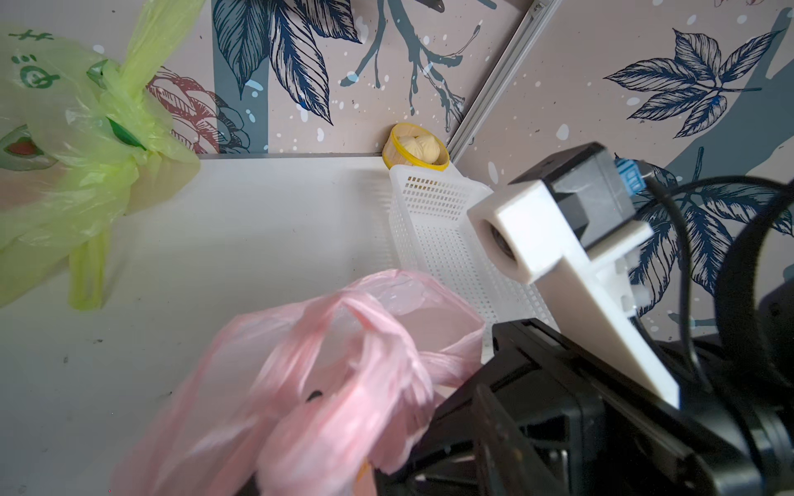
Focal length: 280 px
Q: In the image seen by the wrist camera, must the arm shift upward or downward to aim at the bag located at [95, 159]?
A: up
Q: The bag located at [95, 159] - right of the hand or not? Reply YES or NO.
A: NO
